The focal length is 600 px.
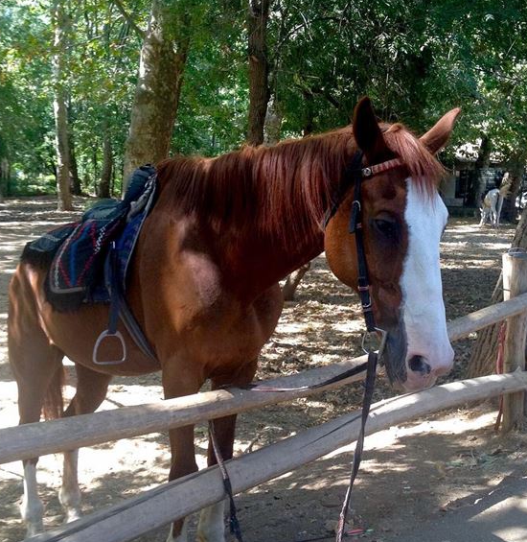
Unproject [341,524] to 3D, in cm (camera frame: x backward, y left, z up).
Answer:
(-238, -31, -101)

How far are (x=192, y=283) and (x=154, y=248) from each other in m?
0.30

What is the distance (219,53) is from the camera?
27.2 feet

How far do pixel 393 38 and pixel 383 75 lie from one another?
1.58 feet

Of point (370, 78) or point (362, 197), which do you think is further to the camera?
point (370, 78)

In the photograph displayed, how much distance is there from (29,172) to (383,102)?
113 ft

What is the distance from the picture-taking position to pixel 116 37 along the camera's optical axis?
10.9 meters

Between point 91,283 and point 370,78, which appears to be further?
point 370,78

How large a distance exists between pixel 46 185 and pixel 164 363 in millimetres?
40783

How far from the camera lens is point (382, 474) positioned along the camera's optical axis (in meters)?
4.13

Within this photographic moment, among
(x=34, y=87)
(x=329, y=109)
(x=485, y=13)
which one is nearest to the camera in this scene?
(x=485, y=13)

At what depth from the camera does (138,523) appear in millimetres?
2285

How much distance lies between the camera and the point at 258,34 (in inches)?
276

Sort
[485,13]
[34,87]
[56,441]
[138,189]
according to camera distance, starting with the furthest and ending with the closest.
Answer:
[34,87], [485,13], [138,189], [56,441]

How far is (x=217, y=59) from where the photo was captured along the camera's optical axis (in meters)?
8.48

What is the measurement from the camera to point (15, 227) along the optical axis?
16.3 meters

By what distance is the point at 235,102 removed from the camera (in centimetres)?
1844

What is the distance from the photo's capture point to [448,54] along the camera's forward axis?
7.11 meters

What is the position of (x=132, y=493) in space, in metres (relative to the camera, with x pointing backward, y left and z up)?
(-4.15, 0.90, -1.54)

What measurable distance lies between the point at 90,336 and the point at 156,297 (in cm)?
70

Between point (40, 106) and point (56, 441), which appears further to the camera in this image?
point (40, 106)

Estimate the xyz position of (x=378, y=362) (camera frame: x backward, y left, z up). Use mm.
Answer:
(-2253, -429, -341)

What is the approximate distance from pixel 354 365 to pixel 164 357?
99cm
